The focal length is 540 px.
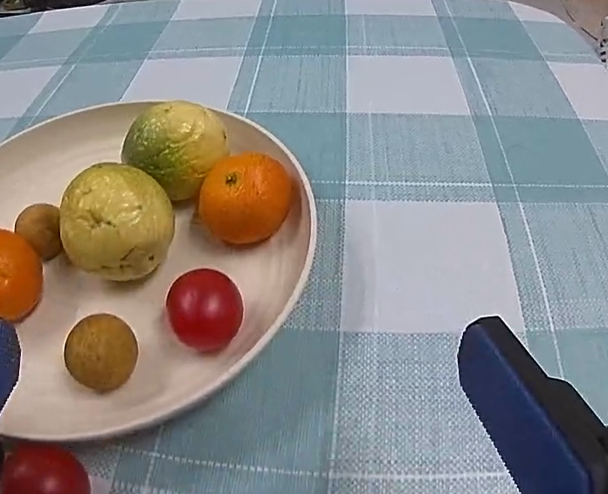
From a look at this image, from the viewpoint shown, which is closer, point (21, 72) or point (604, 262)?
point (604, 262)

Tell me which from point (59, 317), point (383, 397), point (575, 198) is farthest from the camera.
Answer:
point (575, 198)

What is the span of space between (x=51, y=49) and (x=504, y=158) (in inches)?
14.60

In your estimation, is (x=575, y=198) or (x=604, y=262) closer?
(x=604, y=262)

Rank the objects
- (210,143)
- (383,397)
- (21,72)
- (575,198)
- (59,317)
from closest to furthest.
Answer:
(383,397), (59,317), (210,143), (575,198), (21,72)

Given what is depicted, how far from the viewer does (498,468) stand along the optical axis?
16.9 centimetres

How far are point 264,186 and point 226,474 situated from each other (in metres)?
0.115

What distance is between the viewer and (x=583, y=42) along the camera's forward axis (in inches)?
14.61

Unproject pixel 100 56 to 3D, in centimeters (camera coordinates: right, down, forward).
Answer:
(-16.2, -15.1, 38.6)

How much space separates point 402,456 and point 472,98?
0.230 meters

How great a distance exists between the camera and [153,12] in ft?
1.437

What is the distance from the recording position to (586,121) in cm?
29.8

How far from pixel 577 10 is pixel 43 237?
176.3 centimetres

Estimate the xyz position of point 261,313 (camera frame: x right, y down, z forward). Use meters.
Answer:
(-0.016, 0.026, 0.210)

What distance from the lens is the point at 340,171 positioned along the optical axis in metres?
0.278

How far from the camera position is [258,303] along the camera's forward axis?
21.5 cm

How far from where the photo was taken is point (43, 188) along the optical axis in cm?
26.6

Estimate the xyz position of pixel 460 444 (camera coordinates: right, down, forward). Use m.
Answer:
(0.057, 0.071, 0.177)

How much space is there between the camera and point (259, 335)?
0.197 metres

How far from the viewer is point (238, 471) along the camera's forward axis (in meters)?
0.174

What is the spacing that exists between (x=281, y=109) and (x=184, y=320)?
173 millimetres

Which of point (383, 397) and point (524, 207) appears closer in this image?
point (383, 397)

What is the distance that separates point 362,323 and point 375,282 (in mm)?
22
